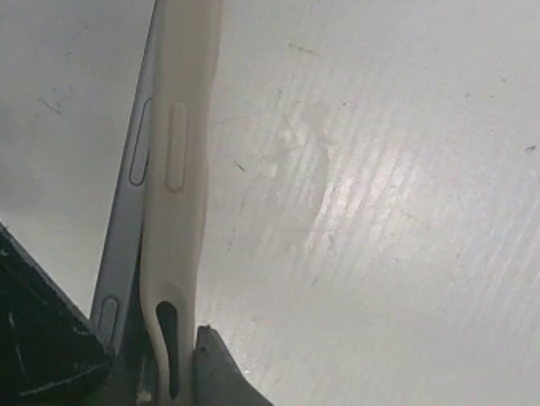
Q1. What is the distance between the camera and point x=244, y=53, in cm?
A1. 21.3

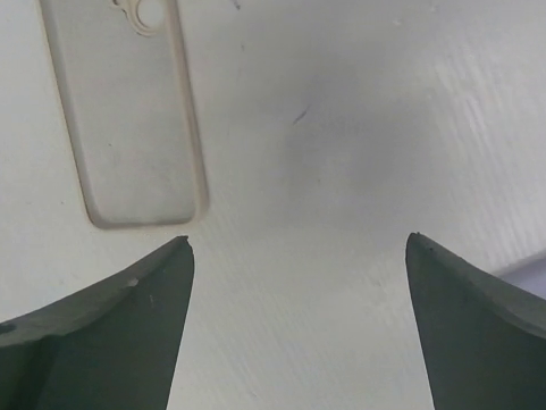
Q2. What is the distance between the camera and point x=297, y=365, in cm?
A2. 28.4

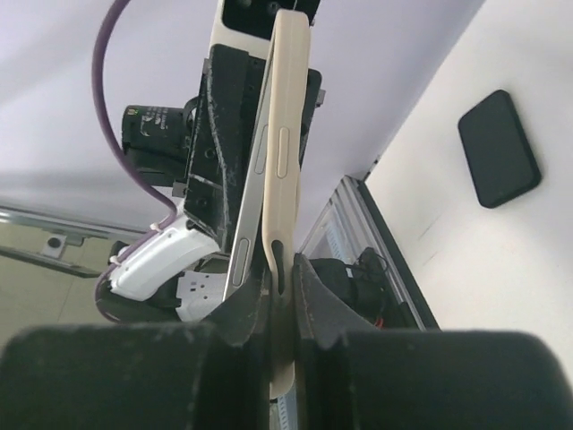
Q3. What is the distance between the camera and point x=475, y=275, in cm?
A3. 43.7

